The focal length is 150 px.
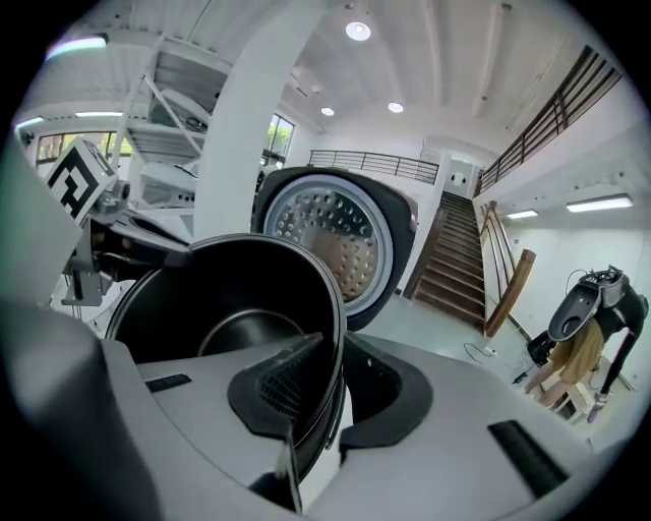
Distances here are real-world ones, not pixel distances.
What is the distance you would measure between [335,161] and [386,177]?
2.24 meters

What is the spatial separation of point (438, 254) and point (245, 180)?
3.02m

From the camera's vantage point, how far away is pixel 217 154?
0.49m

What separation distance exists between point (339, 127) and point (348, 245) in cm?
717.6

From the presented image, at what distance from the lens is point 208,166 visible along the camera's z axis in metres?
0.50

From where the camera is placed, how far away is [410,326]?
1538 millimetres

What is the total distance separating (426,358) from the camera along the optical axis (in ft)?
0.21

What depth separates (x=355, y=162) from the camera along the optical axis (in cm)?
541.2

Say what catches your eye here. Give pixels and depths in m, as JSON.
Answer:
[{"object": "pot wall", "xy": [235, 304], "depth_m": 0.179}]

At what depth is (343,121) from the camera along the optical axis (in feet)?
15.97

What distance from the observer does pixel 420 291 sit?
2060 millimetres

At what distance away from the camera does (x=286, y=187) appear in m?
0.22

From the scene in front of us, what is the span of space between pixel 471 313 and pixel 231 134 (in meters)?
3.08

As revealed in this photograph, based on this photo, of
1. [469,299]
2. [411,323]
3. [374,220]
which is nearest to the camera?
[374,220]

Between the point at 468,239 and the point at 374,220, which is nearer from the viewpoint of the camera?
the point at 374,220

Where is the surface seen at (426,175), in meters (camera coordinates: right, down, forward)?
(3.212, -2.865, 4.382)

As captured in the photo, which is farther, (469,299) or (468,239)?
(468,239)

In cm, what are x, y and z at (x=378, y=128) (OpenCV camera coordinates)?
(167.5, -474.2, 444.8)
